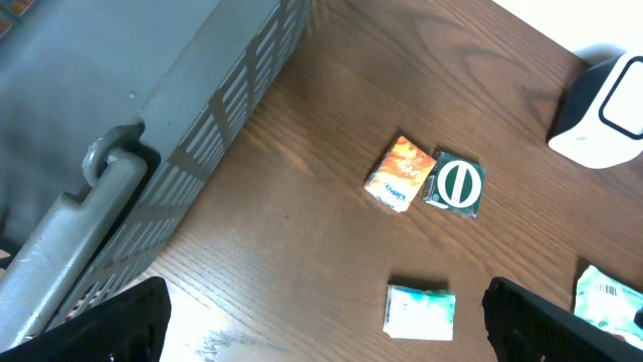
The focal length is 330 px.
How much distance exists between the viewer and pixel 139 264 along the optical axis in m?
0.28

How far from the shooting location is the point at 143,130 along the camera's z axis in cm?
16.8

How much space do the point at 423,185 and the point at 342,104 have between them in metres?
0.14

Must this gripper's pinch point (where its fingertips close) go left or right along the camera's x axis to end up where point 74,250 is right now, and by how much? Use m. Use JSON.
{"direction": "left", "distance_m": 0.109}

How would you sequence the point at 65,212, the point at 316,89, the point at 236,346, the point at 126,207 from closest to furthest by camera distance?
the point at 65,212 < the point at 126,207 < the point at 236,346 < the point at 316,89

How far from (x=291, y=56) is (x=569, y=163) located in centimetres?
40.2

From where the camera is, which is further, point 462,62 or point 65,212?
point 462,62

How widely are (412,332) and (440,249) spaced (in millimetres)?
104

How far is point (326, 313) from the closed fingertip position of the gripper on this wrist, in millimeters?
296

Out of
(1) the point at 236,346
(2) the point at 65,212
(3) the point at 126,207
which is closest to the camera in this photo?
(2) the point at 65,212

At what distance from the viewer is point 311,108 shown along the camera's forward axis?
39.6 cm

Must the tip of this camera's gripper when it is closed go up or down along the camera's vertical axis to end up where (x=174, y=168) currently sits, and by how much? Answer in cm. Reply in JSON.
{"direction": "up", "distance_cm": 4.2}

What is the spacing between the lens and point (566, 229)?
1.419ft

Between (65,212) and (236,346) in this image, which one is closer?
(65,212)

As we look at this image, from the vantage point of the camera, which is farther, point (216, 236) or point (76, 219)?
point (216, 236)

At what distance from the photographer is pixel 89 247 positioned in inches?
5.81

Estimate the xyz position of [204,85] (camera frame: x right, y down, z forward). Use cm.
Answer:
(-6.5, -5.2, 17.6)

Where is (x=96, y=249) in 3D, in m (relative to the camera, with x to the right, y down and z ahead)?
(-0.113, 0.034, 0.161)

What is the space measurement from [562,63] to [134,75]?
1.867 feet

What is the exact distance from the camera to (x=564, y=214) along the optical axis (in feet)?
1.43

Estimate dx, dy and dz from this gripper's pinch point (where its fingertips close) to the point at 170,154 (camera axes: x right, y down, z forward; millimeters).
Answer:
(-80, -48, 76)

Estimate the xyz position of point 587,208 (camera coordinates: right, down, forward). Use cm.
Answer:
(36.0, 3.7, 44.2)

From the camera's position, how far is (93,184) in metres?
0.15

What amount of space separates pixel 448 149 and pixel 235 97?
292 millimetres

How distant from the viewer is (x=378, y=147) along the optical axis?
1.323 feet

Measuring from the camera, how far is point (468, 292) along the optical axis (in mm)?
399

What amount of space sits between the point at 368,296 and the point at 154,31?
0.39 metres
